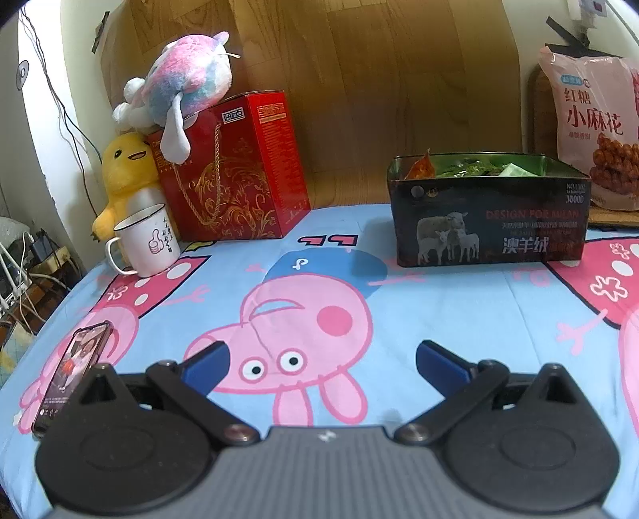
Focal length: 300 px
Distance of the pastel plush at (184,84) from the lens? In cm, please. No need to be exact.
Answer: 33 cm
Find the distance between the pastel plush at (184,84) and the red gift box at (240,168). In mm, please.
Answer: 169 mm
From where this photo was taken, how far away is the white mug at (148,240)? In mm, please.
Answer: 358 mm
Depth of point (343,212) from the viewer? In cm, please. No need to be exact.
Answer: 42 cm
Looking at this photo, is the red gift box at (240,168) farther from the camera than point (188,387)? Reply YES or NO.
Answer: YES
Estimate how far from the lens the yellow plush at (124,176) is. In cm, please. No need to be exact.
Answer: 43 cm
